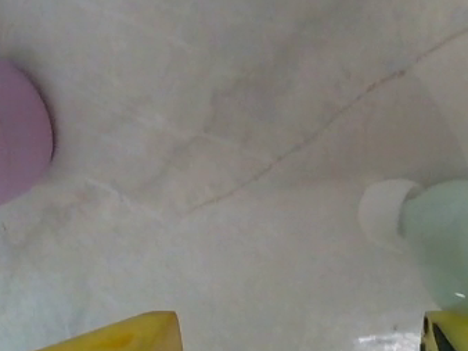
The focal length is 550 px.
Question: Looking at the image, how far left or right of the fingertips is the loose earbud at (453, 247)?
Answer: right by 2.5 cm

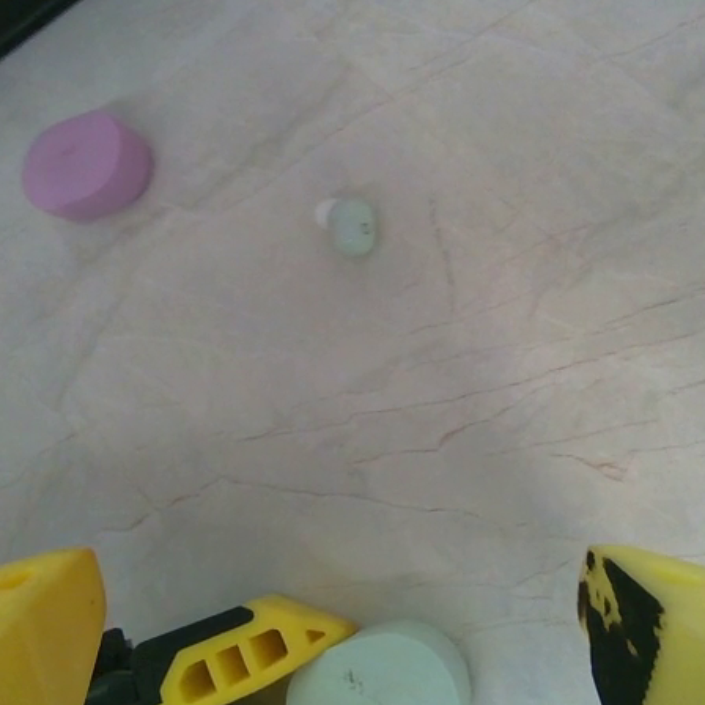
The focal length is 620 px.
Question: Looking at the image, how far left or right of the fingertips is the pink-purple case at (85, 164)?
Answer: left by 10.7 cm

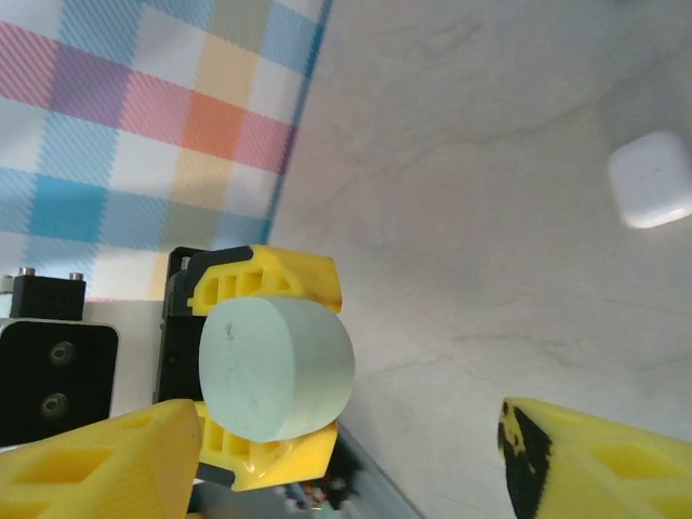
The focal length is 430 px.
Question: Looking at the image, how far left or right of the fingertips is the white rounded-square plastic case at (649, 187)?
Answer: right by 19.4 cm

